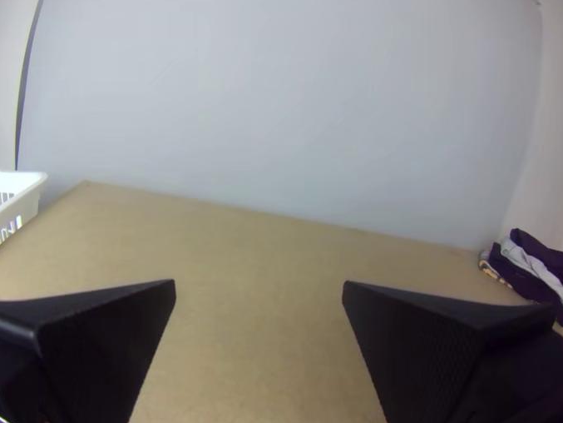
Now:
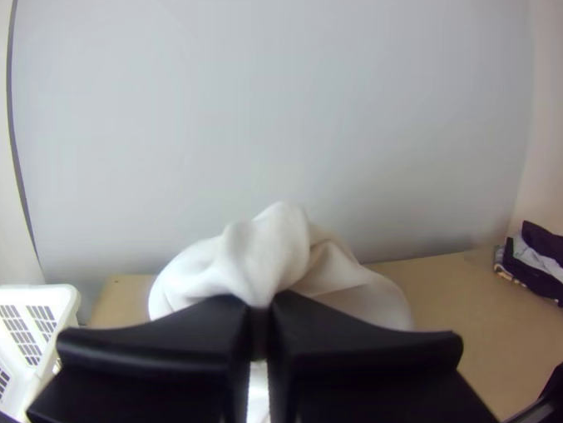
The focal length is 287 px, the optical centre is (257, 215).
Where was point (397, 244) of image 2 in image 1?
[381, 231]
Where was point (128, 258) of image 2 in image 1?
[106, 184]
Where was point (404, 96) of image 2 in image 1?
[411, 84]
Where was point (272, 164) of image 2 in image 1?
[272, 114]
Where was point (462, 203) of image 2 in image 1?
[451, 207]
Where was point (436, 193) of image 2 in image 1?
[427, 188]
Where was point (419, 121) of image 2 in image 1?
[421, 112]
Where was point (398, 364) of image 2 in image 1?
on the gripper
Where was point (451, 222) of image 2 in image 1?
[438, 224]
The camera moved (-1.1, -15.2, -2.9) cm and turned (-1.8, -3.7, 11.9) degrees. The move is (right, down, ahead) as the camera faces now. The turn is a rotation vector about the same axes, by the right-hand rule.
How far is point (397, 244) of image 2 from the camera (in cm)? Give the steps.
Match in image 1: (381, 231)
Lens distortion: too large to triangulate
Depth ≈ 82.1 cm
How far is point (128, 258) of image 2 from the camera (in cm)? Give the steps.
Match in image 1: (106, 184)
Lens distortion: too large to triangulate
Depth ≈ 77.5 cm
